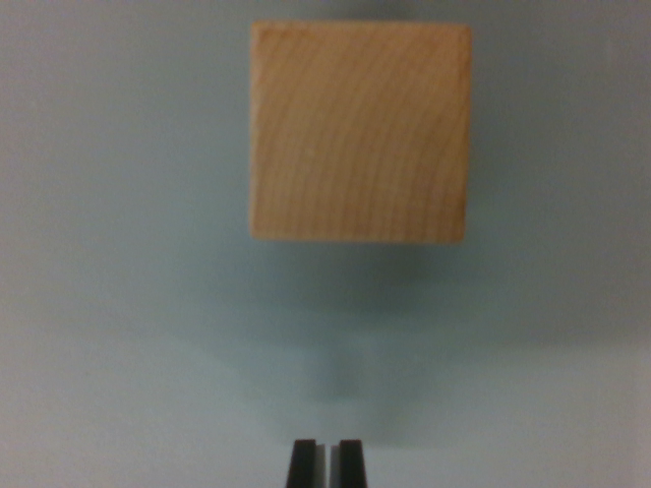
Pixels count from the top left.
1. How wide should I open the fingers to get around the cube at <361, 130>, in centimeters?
4.4 cm
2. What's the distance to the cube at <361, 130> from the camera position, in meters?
0.124 m
